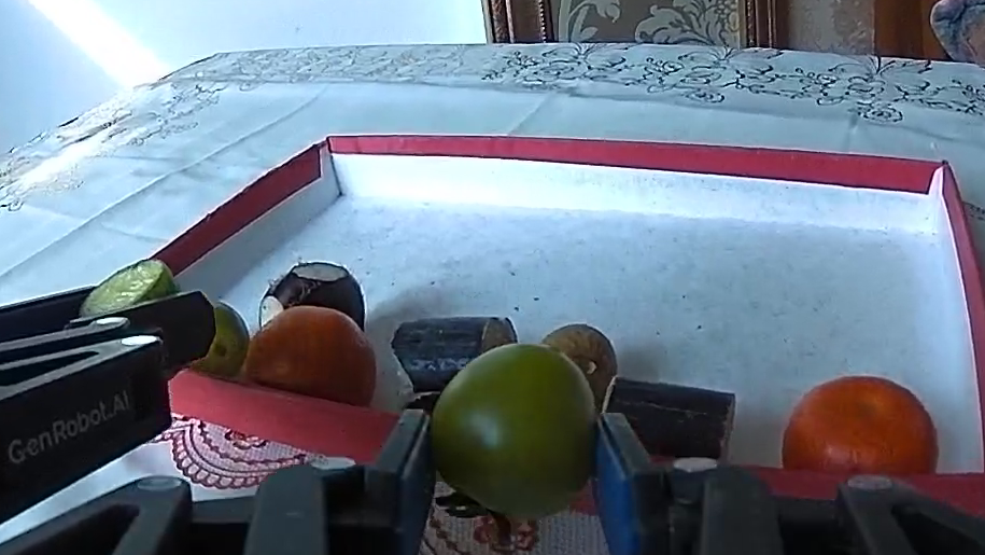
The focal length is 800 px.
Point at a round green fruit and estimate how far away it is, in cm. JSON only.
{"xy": [514, 424], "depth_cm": 13.2}
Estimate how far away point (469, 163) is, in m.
0.40
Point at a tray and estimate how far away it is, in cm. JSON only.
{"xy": [753, 273], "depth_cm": 31.8}
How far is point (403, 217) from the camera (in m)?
0.41
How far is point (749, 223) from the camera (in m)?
0.35
